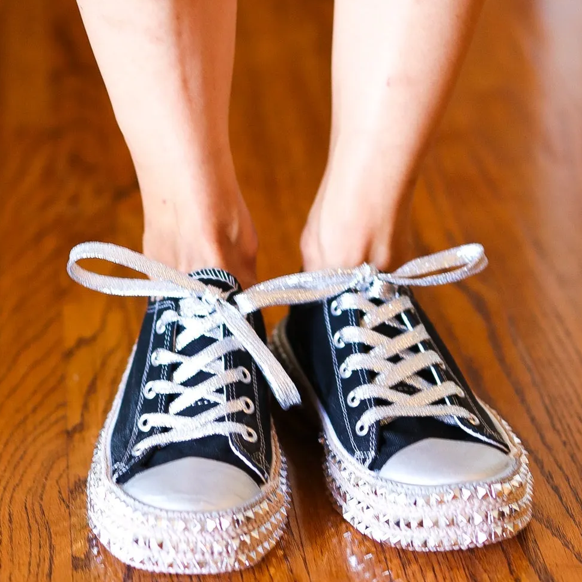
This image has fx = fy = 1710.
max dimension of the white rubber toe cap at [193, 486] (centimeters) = 7
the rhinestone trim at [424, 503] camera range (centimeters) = 89
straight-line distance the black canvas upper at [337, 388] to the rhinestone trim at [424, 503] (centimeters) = 9
